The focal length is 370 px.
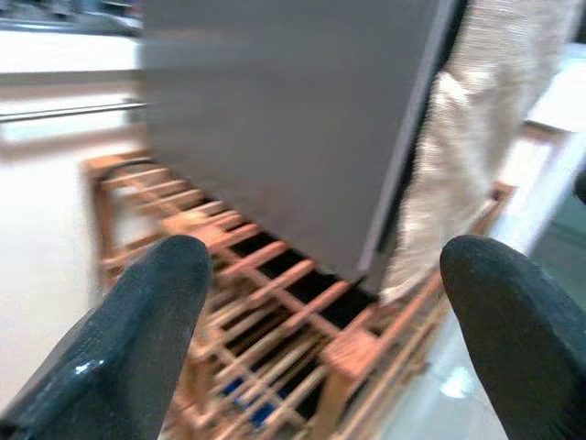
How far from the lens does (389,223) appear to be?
0.332m

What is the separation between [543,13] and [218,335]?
0.499m

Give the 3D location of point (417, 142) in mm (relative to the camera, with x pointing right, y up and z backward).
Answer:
(97, 61, -292)

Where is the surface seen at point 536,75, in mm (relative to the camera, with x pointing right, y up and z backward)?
(246, 148, -376)

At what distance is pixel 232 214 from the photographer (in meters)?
0.481

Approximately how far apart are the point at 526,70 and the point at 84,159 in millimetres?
568

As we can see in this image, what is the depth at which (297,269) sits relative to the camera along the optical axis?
40.5 cm

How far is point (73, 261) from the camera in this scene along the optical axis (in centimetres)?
61.1

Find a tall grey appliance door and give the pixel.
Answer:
[284, 119]

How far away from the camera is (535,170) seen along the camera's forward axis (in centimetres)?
68.1

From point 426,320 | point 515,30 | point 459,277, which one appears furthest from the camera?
point 426,320

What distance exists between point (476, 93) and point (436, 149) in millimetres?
49

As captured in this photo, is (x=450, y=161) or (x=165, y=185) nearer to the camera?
(x=450, y=161)

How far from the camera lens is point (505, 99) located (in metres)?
0.331

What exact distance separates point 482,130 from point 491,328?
11.48 inches

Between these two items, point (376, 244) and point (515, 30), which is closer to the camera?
point (515, 30)

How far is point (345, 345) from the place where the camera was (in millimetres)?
326

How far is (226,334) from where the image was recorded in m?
0.528
